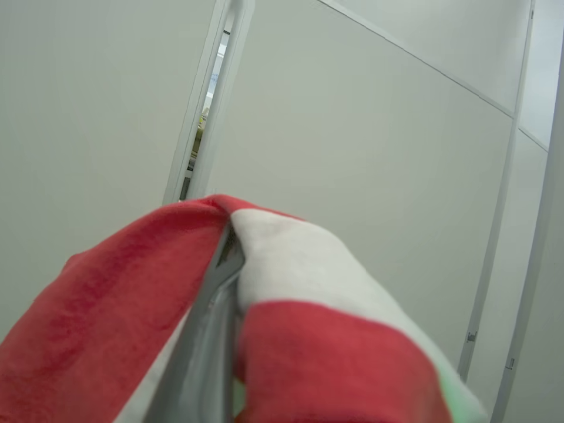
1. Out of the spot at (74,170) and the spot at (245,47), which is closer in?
The spot at (74,170)
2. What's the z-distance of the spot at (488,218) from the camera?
~1.094 m
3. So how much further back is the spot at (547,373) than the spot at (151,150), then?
~0.396 m
